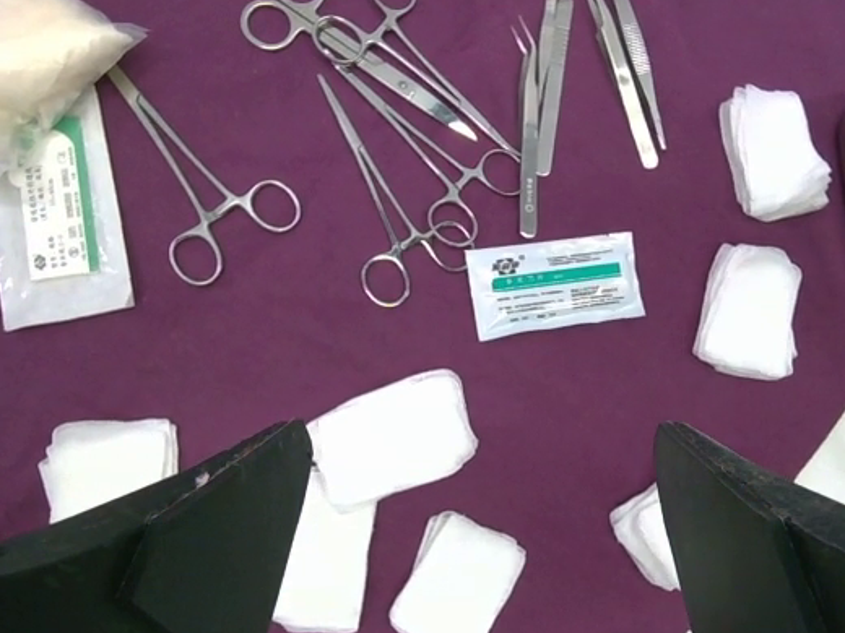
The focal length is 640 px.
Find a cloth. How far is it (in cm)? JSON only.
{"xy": [452, 599], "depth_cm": 32.4}
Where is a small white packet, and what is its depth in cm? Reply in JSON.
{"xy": [54, 218], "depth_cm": 30.4}
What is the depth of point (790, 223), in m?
0.372
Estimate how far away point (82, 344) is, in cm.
30.5
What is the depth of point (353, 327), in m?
0.329
